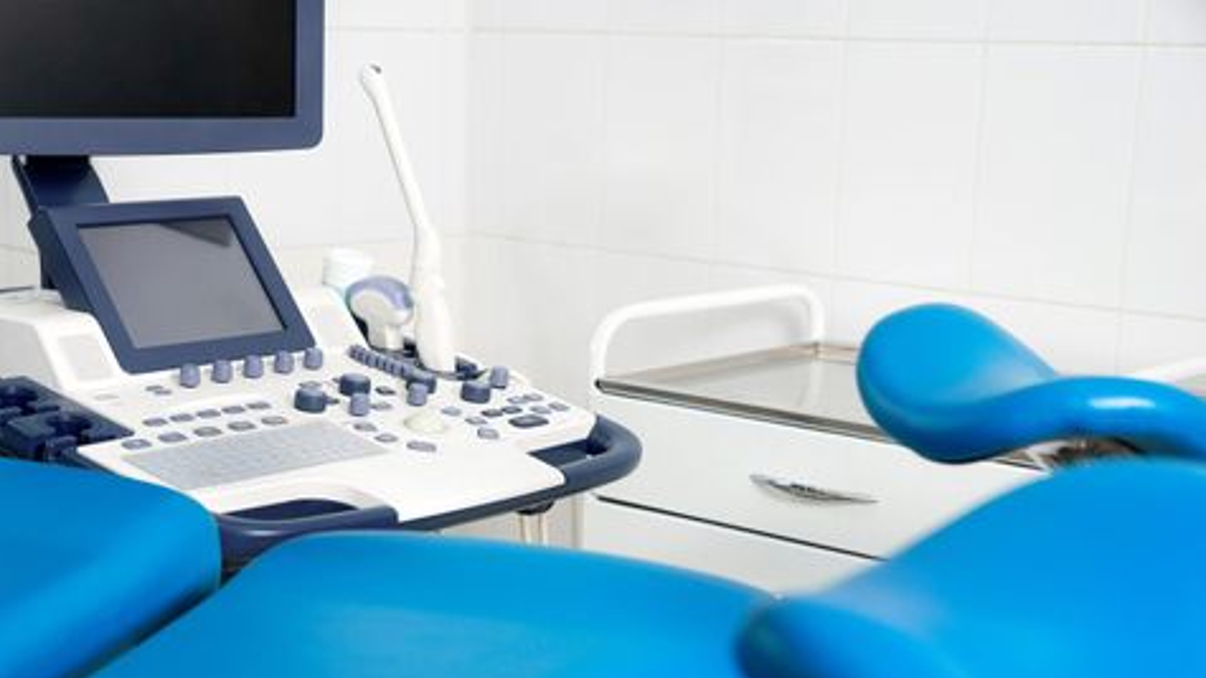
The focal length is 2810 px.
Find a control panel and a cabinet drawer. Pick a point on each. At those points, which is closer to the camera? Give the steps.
Control panel: pixel (270, 417), depth ≈ 261.0 cm
Cabinet drawer: pixel (795, 481), depth ≈ 303.5 cm
Comparison: 261.0 < 303.5
Answer: control panel
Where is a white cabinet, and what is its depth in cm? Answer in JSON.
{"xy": [770, 468], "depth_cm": 306.0}
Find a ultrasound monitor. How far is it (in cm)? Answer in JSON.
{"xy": [171, 280], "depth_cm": 273.7}
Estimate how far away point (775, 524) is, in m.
3.073
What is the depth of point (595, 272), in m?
3.784
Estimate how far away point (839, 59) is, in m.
3.412
